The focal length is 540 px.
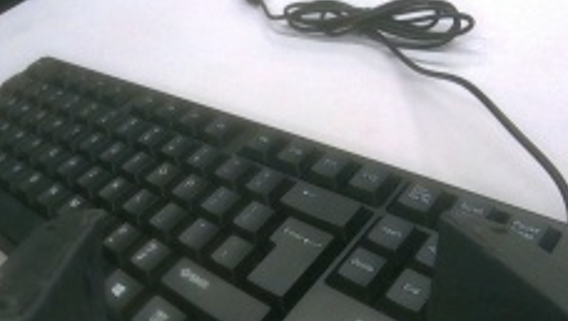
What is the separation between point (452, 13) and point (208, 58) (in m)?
0.158

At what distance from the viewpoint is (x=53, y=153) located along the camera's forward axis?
0.282 metres

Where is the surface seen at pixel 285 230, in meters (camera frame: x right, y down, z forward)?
(0.000, 0.027, 0.212)

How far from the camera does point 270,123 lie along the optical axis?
1.016 ft

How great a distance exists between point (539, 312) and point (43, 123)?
302mm

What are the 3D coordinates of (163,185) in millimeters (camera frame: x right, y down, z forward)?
(-56, 11, 245)

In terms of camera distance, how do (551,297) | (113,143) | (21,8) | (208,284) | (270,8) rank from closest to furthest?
(551,297) < (208,284) < (113,143) < (270,8) < (21,8)

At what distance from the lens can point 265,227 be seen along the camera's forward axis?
0.215 m

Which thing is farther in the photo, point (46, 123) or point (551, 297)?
point (46, 123)

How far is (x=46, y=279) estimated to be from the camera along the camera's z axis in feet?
0.228

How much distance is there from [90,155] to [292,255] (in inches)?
5.26

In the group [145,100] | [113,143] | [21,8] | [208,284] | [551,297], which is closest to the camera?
[551,297]

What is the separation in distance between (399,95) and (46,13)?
0.375m

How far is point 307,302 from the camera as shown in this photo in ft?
0.617

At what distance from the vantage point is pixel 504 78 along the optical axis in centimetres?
30.8

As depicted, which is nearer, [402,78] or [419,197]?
[419,197]

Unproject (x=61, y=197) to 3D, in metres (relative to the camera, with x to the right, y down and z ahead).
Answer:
(-0.108, 0.018, 0.252)

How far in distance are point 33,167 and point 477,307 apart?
0.860 feet

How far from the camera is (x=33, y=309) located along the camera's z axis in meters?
0.063

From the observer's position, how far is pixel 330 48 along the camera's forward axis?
36.5 centimetres

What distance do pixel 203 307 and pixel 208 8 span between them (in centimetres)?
31.8

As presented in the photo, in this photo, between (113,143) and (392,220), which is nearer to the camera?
(392,220)

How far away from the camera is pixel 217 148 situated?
0.880ft
